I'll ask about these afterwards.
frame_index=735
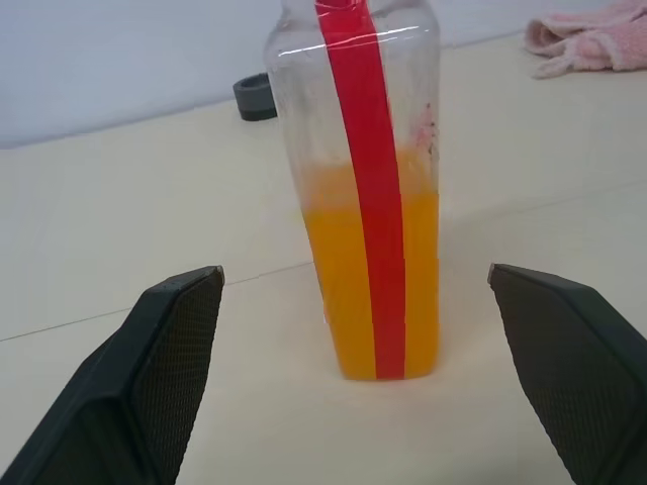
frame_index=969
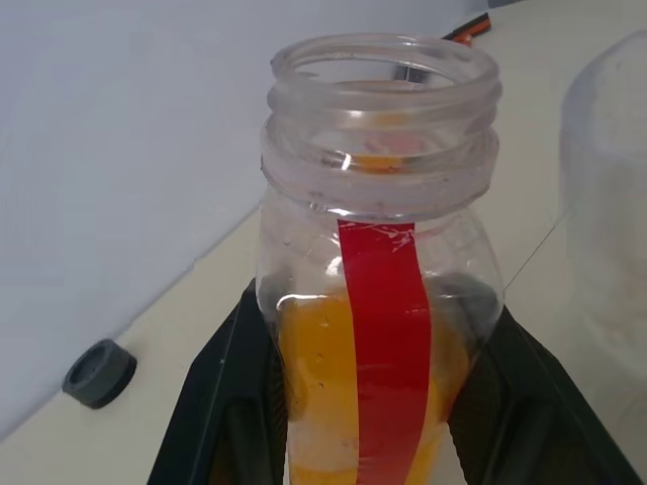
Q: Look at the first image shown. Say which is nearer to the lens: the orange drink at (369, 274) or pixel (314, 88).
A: That's pixel (314, 88).
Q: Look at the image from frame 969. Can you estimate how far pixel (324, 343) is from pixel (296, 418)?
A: It's about 0.8 inches.
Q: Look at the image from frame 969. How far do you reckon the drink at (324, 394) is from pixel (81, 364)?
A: ~17.3 inches
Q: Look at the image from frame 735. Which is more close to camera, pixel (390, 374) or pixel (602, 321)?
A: Pixel (602, 321) is closer to the camera.
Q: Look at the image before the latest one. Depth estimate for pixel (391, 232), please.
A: The depth is 4.7 inches.
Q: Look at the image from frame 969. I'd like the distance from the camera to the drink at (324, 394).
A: Its depth is about 2.5 inches.
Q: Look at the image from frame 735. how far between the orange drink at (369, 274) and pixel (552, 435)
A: It's about 2.6 inches.
